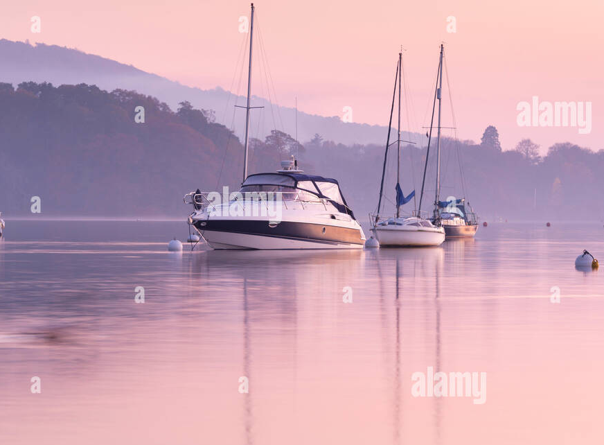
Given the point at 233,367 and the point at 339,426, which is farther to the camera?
the point at 233,367

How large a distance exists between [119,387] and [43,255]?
44013 mm

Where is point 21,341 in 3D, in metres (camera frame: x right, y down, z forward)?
(-5.11, 2.16, 20.54)

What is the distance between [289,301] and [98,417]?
55.5 feet

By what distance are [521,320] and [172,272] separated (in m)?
19.9

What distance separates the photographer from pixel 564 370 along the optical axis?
59.0 feet

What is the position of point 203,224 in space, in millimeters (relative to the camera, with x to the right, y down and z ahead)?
(-5153, 126, 59507)

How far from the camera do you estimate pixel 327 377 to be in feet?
55.4

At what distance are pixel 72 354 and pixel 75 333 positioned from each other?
10.8 feet

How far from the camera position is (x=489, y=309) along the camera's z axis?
2862cm

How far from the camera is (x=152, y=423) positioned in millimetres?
13111

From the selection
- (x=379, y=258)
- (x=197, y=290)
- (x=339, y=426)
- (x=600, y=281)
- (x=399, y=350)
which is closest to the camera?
(x=339, y=426)

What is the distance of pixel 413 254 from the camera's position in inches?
2648

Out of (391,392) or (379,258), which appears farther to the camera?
(379,258)

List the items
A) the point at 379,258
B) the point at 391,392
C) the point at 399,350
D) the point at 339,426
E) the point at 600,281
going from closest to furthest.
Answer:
the point at 339,426
the point at 391,392
the point at 399,350
the point at 600,281
the point at 379,258

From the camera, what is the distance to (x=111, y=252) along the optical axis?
207 feet

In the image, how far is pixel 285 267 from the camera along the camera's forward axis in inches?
1843

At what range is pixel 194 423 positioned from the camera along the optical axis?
13198mm

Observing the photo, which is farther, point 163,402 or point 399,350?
point 399,350

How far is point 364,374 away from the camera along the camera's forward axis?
17.2 meters

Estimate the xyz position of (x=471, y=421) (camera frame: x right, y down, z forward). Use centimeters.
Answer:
(201, 235, 1364)

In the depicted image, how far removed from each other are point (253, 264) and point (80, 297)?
1801cm

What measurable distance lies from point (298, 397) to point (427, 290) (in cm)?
2096
